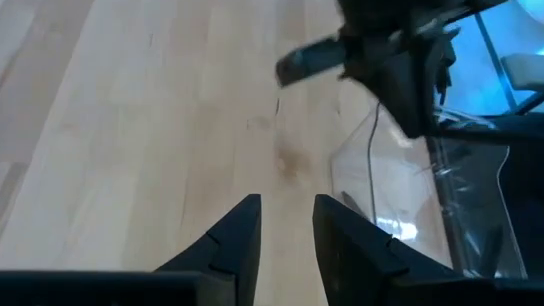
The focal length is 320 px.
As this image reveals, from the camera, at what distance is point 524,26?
2606 mm

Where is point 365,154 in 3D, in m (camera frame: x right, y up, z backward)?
(0.121, -0.002, -0.425)

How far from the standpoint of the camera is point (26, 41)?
1.068 feet

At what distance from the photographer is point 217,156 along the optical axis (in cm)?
35.0

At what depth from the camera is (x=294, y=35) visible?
0.469 m

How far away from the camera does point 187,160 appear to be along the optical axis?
0.336 meters

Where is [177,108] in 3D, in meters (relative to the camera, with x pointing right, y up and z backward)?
(-0.105, 0.049, -0.356)

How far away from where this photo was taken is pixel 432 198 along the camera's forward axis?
43.9 cm

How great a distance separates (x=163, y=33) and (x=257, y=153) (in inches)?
7.42

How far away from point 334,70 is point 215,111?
19.5cm

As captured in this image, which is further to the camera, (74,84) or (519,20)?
(519,20)

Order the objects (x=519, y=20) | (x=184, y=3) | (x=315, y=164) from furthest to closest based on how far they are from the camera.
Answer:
(x=519, y=20) → (x=184, y=3) → (x=315, y=164)

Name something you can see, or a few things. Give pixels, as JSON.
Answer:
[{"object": "pen", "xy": [306, 62]}]

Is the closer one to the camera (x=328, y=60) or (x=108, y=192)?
(x=328, y=60)

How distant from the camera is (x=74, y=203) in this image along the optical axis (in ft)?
0.926

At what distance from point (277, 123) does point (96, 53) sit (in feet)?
0.718

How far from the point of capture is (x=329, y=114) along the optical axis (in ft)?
1.414

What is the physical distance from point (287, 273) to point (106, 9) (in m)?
0.365
